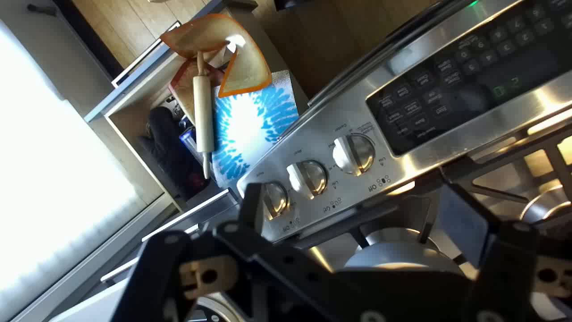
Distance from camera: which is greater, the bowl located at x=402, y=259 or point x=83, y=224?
point x=83, y=224
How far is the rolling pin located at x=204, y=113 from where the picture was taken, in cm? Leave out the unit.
119.0
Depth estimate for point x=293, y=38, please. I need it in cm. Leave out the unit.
126.1
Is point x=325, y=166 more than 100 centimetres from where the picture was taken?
No
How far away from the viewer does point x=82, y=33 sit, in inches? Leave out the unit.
55.1
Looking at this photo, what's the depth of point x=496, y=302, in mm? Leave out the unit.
74
